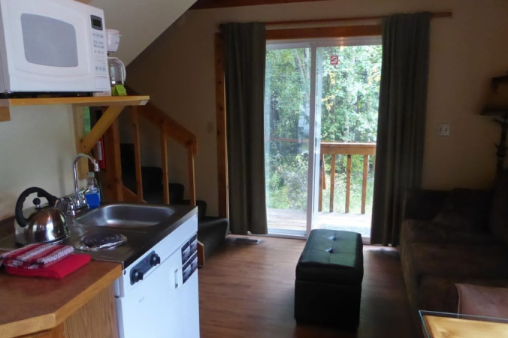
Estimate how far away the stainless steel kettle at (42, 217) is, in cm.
178.6
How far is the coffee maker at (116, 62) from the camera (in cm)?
217.3
